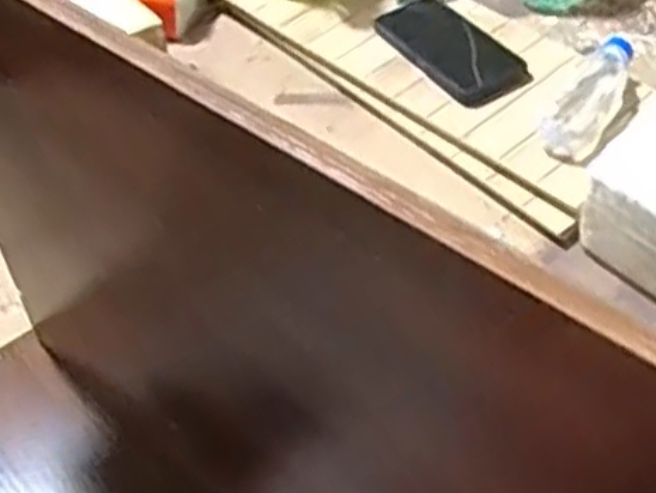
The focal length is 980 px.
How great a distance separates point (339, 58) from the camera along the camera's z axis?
99.1 cm

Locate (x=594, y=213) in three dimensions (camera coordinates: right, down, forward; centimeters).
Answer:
(21.6, -2.7, 77.8)

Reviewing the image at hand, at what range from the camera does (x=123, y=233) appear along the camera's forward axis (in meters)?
0.570

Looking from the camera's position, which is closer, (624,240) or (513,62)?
(624,240)

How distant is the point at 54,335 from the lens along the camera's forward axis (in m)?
0.701

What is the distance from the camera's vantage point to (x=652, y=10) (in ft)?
3.388

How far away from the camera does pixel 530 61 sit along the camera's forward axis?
93.7 cm

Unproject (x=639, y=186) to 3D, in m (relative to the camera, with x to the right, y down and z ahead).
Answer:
(0.242, -0.046, 0.741)

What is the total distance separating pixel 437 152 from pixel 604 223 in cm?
19.8

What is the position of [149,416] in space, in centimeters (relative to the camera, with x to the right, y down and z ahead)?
(-10.8, 10.3, 62.7)

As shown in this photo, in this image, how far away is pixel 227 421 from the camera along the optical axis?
0.625 metres

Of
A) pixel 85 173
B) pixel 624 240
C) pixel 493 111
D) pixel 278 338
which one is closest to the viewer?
pixel 85 173

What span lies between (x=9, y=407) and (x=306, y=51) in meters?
0.514

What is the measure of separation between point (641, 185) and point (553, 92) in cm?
18.5

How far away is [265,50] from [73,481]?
1.906ft

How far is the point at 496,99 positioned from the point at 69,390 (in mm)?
478

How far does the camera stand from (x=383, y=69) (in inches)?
38.18

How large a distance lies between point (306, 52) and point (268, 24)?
0.080m

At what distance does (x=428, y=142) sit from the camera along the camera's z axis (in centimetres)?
91.8

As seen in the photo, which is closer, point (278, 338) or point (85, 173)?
point (85, 173)

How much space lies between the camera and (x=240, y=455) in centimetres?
63.2

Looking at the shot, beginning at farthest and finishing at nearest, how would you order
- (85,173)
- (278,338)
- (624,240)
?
1. (624,240)
2. (278,338)
3. (85,173)
